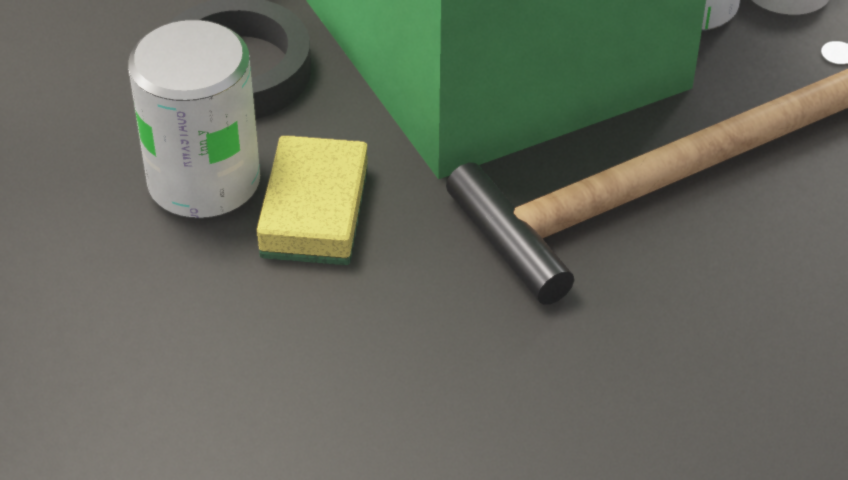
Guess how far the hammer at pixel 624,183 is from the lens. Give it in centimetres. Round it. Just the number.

109

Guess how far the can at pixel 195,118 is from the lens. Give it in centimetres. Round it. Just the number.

103

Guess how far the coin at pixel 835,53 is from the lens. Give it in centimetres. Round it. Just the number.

121

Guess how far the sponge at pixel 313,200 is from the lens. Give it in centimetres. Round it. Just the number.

108

